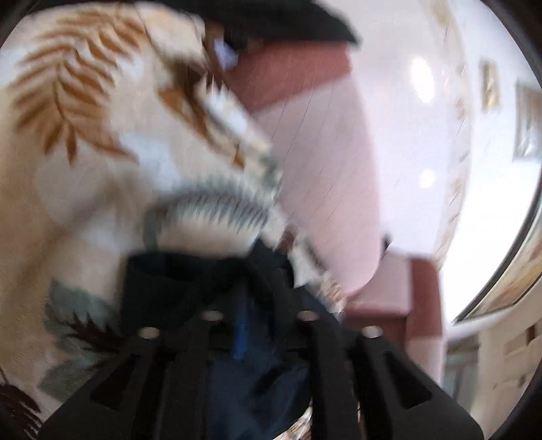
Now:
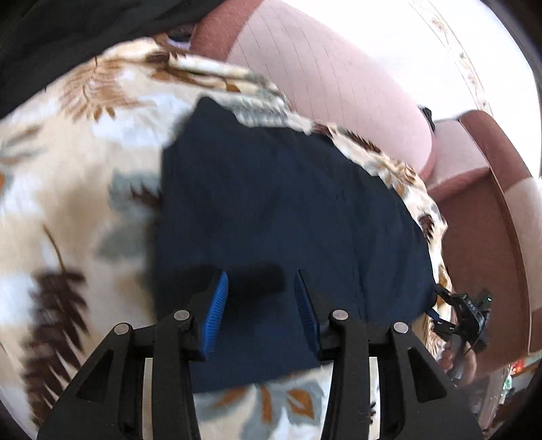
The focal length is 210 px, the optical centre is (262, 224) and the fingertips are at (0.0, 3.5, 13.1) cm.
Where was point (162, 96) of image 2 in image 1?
[153, 143]
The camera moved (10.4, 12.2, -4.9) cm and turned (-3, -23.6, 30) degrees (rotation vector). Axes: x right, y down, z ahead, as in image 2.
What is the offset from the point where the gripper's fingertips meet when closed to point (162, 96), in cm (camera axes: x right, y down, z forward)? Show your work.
In image 1: (153, 143)
Lens distortion: too large to triangulate
Estimated depth ≈ 20.5 cm
Right of the camera ≈ -12.6 cm
Down from the camera ≈ -16.1 cm
Offset = (right, down, depth) - fingertips = (-12.6, -16.1, 20.5) - (0.0, 3.5, 13.1) = (-12.6, -19.6, 7.4) cm
Between the fingers? no
